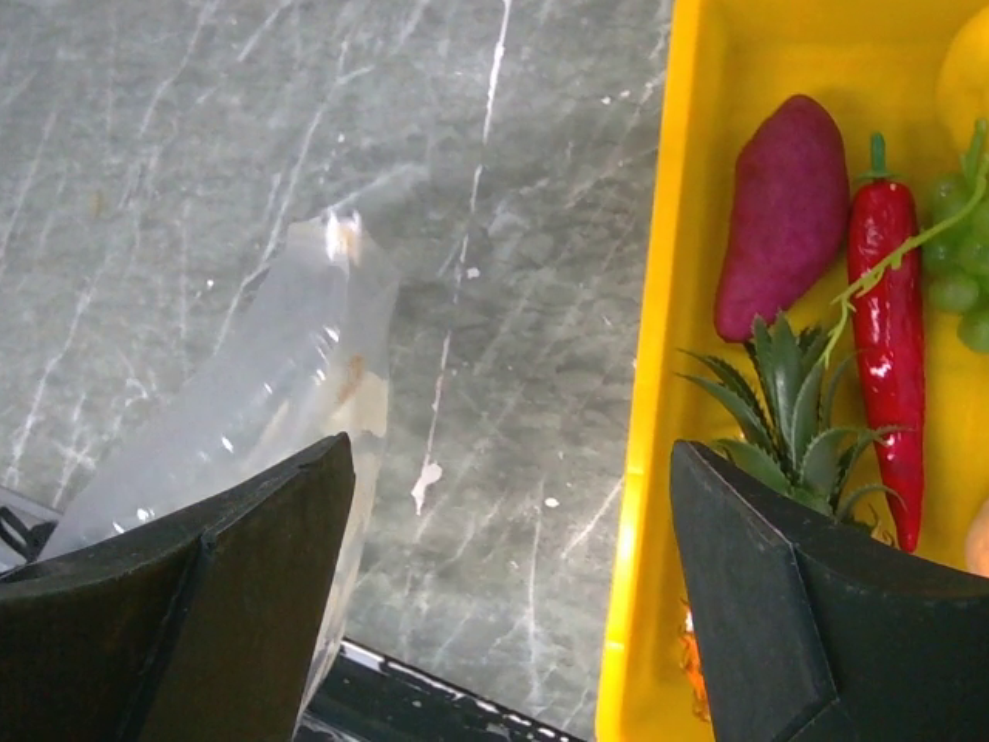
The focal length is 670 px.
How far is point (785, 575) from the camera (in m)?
0.080
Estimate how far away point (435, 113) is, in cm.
40.2
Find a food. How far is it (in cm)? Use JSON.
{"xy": [791, 173], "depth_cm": 29.0}
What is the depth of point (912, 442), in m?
0.298
